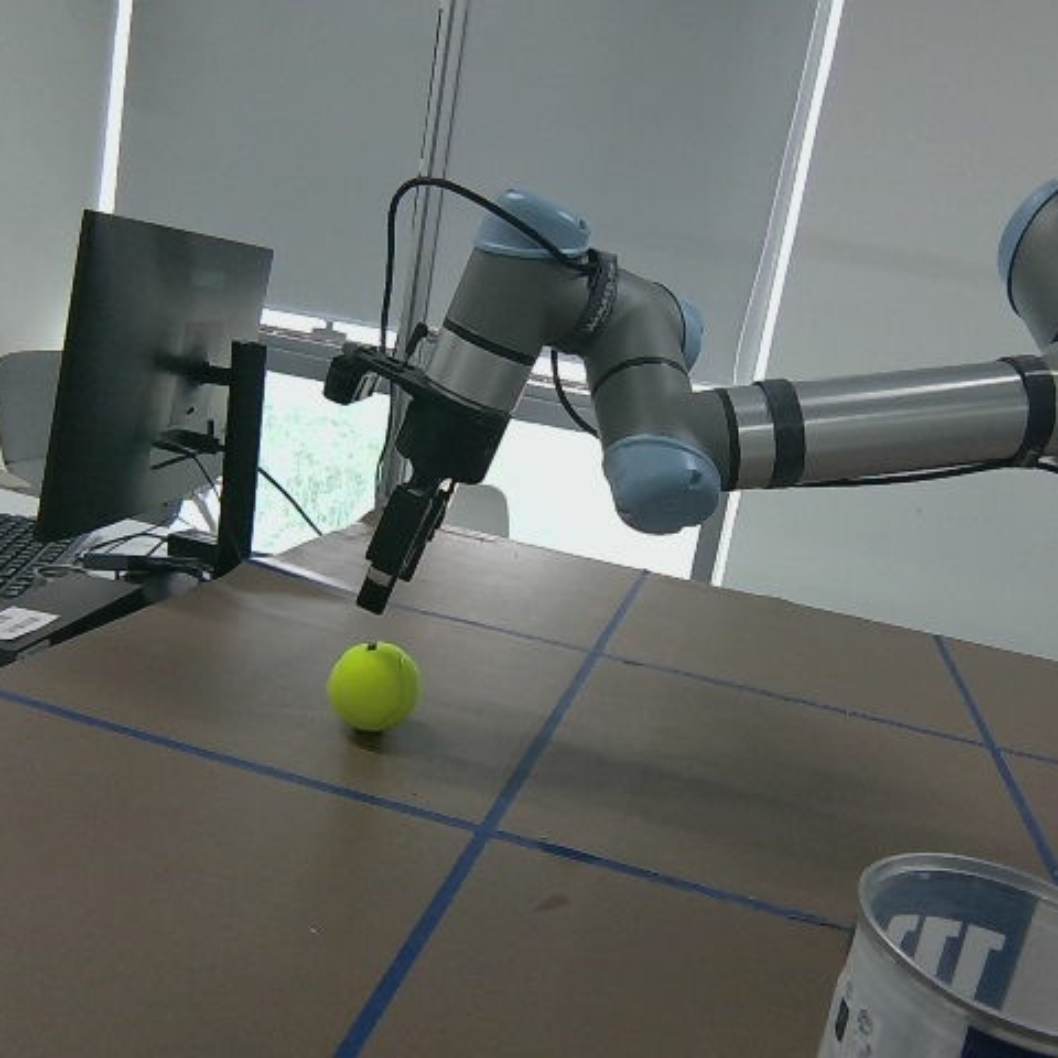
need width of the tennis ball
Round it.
~7 centimetres.
